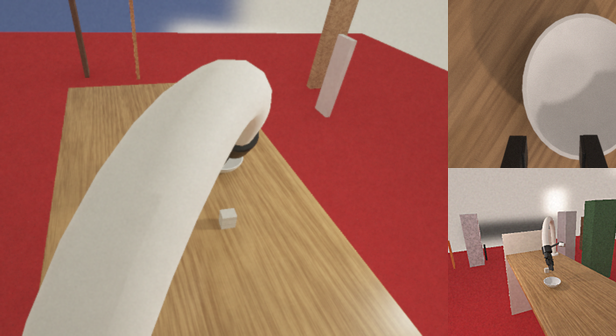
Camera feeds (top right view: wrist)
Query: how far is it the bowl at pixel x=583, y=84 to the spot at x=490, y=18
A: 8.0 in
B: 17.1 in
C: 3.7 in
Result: C
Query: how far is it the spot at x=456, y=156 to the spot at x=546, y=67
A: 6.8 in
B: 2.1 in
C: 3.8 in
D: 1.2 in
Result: C
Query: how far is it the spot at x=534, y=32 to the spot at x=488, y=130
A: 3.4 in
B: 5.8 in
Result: A
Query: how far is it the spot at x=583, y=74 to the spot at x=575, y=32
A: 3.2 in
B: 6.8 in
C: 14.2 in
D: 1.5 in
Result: D
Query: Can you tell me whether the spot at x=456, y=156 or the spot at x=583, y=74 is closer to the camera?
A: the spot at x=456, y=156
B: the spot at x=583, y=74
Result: A
